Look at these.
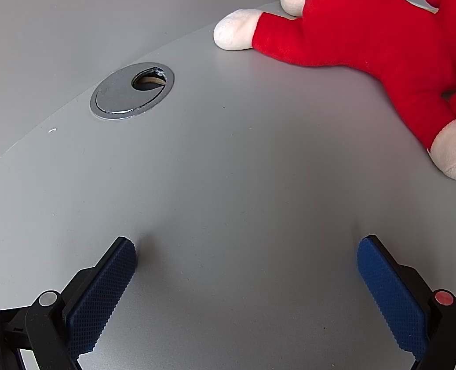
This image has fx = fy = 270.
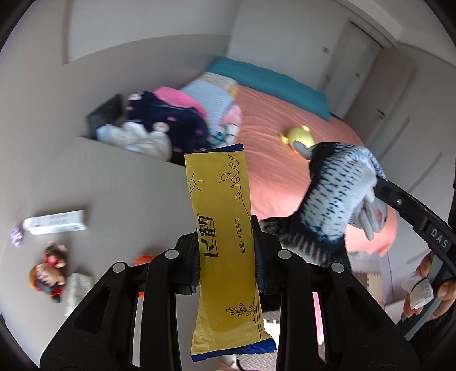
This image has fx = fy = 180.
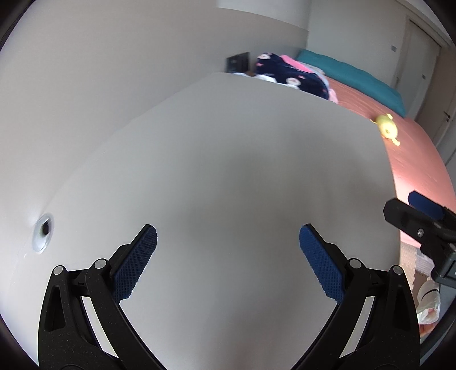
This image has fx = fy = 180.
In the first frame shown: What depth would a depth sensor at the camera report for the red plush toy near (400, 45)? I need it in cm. 12.7 centimetres
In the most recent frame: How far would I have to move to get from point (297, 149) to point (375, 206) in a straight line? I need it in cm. 14.9 centimetres
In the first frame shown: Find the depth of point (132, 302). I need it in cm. 10.8 centimetres
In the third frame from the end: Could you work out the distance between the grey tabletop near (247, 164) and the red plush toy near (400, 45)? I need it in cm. 12.2 centimetres
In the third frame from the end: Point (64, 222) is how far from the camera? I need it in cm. 13.0 centimetres
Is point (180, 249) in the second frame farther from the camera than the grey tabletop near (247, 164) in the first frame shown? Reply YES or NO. NO
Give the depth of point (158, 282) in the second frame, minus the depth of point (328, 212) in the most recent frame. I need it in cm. -12.5 centimetres
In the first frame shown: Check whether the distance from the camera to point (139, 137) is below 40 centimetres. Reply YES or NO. YES
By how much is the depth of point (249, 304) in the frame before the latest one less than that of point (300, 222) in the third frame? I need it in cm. 9.3 centimetres
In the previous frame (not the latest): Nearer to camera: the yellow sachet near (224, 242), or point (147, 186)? the yellow sachet near (224, 242)
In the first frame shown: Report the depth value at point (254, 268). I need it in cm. 11.3 centimetres
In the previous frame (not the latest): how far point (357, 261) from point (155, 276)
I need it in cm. 170.0 centimetres
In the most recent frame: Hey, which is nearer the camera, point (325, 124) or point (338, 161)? point (338, 161)
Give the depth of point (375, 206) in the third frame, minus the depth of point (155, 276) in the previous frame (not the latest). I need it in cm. 12.4 centimetres
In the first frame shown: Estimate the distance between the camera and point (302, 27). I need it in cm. 16.0 centimetres
